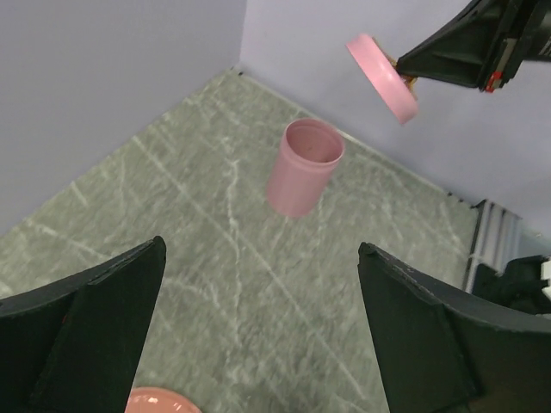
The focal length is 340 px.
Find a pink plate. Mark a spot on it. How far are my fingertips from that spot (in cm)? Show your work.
Where the fingertips would meet: pixel (260, 248), depth ≈ 14.9 cm
Pink plate: pixel (372, 60), depth ≈ 31.8 cm
Ahead = object depth - fingertip depth = 31.8 - 14.9 = 16.9 cm
Right of the fingertips ≈ 9.9 cm
Down from the fingertips ≈ -15.8 cm
Total distance = sqrt(ahead^2 + right^2 + down^2) = sqrt(16.9^2 + 9.9^2 + (-15.8)^2) = 25.2 cm
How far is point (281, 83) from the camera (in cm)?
87.3
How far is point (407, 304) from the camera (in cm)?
9.5
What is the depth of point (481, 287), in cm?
64.2
